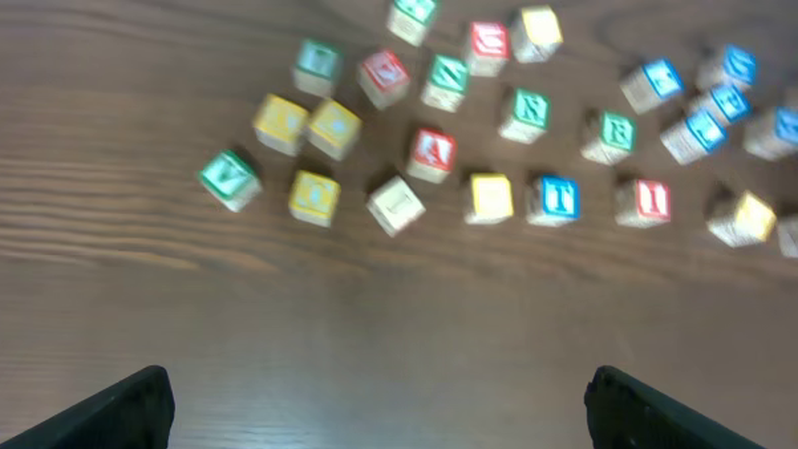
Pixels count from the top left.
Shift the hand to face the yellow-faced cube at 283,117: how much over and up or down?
7.1 cm left and 1.1 cm up.
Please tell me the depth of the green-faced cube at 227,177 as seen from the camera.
Roughly 31.7 cm.
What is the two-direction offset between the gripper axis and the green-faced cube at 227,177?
10.9 cm left and 2.6 cm down.
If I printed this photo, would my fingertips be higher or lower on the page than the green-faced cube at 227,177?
Lower.
